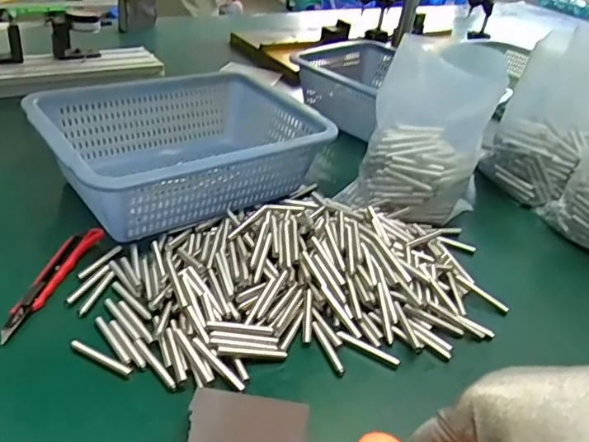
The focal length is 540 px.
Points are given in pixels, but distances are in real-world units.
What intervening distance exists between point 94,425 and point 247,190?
354 mm

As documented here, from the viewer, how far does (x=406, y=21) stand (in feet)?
4.039

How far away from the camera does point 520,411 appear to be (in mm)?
217

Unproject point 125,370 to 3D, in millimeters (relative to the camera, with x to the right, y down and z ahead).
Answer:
(-131, 116, 422)

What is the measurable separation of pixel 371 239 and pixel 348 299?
0.081 m

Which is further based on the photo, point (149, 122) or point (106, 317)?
point (149, 122)

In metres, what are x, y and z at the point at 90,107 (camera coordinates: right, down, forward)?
(-0.252, -0.140, 0.671)

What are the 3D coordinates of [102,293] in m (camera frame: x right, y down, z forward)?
(-0.173, 0.065, 0.491)

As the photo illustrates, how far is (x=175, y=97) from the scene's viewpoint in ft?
2.446

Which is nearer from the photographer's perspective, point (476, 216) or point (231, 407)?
point (231, 407)

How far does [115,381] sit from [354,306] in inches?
8.57

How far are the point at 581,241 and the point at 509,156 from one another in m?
0.150

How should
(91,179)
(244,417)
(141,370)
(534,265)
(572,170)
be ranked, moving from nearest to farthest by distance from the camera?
(244,417) < (141,370) < (91,179) < (534,265) < (572,170)

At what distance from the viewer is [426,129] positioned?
683 millimetres

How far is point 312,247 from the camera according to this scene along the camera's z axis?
545 millimetres

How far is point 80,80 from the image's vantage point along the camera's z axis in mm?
922

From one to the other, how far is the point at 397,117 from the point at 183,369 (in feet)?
1.354

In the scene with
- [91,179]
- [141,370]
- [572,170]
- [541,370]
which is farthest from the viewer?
[572,170]

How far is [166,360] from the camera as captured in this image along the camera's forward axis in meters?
0.430

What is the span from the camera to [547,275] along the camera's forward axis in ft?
2.006

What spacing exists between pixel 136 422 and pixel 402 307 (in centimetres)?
25.3

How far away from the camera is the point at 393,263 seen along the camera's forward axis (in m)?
0.538

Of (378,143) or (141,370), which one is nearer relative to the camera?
(141,370)
